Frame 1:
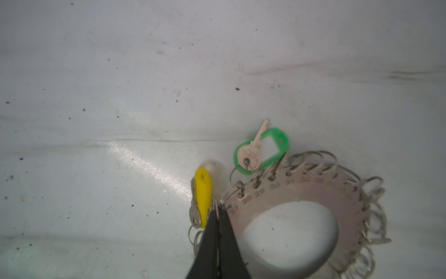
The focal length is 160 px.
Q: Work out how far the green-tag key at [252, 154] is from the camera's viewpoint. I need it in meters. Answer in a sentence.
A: From the viewpoint of this photo, the green-tag key at [252, 154] is 0.127 m away.
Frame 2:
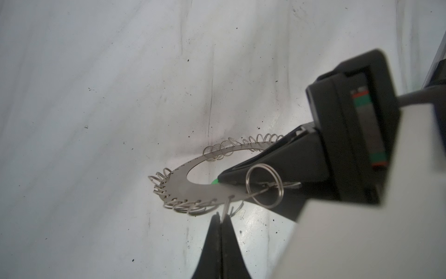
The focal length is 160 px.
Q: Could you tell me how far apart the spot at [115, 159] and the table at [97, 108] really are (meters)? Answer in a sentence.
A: A string stretched from the spot at [115, 159] to the table at [97, 108] would measure 0.071 m.
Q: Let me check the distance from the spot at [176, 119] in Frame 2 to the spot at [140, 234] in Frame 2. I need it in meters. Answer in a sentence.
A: The segment joining the spot at [176, 119] in Frame 2 and the spot at [140, 234] in Frame 2 has a length of 0.152 m.
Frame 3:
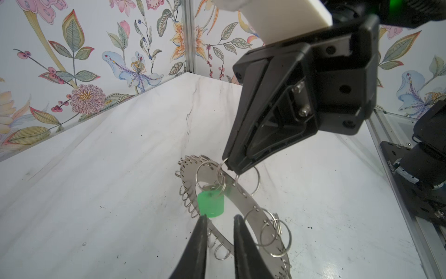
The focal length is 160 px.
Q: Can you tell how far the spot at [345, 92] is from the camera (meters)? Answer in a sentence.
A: The camera is separated from the spot at [345, 92] by 0.105 m.
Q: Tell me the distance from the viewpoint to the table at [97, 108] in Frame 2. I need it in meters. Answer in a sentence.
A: The estimated depth of the table at [97, 108] in Frame 2 from the camera is 0.217 m.
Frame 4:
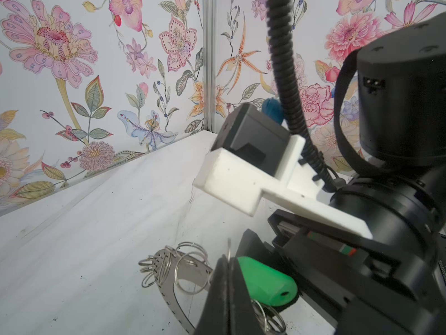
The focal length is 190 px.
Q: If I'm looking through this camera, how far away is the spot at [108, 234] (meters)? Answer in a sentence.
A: The z-distance from the camera to the spot at [108, 234] is 0.355 m.
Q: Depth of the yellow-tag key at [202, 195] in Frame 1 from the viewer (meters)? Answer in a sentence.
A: Measured from the camera, the yellow-tag key at [202, 195] in Frame 1 is 0.127 m away.
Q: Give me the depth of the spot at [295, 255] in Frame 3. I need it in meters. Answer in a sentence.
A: The camera sees the spot at [295, 255] in Frame 3 at a depth of 0.216 m.
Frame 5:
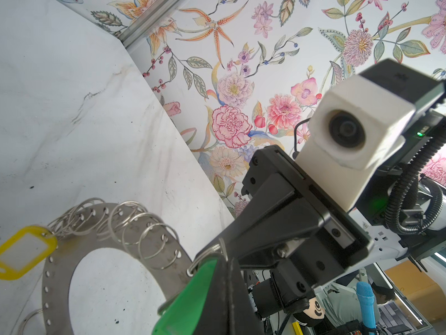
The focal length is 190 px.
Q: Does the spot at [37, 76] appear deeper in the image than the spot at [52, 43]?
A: no
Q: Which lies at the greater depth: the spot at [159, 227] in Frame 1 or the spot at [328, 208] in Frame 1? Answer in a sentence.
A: Of the spot at [159, 227] in Frame 1 and the spot at [328, 208] in Frame 1, the camera is farther from the spot at [159, 227] in Frame 1.
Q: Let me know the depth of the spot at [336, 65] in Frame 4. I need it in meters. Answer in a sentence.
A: The distance from the camera to the spot at [336, 65] in Frame 4 comes out to 0.530 m.
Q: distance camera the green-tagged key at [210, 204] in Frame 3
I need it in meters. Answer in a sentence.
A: The image puts the green-tagged key at [210, 204] in Frame 3 at a depth of 0.124 m.
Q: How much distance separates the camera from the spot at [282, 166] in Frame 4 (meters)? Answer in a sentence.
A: The spot at [282, 166] in Frame 4 appears at a camera distance of 0.090 m.
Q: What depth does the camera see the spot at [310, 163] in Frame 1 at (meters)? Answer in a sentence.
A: The camera sees the spot at [310, 163] in Frame 1 at a depth of 0.130 m.
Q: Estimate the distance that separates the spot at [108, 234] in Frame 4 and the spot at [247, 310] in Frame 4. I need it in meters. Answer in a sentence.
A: Taking depth into account, the spot at [108, 234] in Frame 4 and the spot at [247, 310] in Frame 4 are 0.371 m apart.
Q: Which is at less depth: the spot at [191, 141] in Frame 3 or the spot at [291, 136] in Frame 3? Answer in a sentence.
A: Weighing the spot at [191, 141] in Frame 3 against the spot at [291, 136] in Frame 3 for camera distance, the nearer is the spot at [291, 136] in Frame 3.
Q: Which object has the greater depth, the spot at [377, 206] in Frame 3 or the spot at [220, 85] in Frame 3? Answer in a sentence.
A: Comparing how far the spot at [377, 206] in Frame 3 and the spot at [220, 85] in Frame 3 are from the camera, the farther is the spot at [220, 85] in Frame 3.
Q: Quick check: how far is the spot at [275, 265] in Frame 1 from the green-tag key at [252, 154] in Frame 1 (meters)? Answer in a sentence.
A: As the crow flies, the spot at [275, 265] in Frame 1 to the green-tag key at [252, 154] in Frame 1 is 0.106 m.
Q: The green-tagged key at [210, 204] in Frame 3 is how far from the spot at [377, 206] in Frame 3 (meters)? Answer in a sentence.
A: Taking depth into account, the spot at [377, 206] in Frame 3 and the green-tagged key at [210, 204] in Frame 3 are 0.331 m apart.
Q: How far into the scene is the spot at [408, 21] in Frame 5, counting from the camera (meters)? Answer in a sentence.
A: The depth of the spot at [408, 21] in Frame 5 is 0.554 m.
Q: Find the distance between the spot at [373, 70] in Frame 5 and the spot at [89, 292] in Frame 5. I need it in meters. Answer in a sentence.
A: The distance from the spot at [373, 70] in Frame 5 to the spot at [89, 292] in Frame 5 is 0.267 m.
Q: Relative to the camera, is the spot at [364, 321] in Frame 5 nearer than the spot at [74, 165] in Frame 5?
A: no
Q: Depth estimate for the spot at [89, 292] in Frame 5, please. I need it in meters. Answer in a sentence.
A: The depth of the spot at [89, 292] in Frame 5 is 0.183 m.
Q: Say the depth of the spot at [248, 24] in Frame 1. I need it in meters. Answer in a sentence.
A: The camera sees the spot at [248, 24] in Frame 1 at a depth of 0.117 m.
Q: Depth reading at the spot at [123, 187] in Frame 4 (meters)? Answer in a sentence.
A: The distance between the lens and the spot at [123, 187] in Frame 4 is 0.469 m.
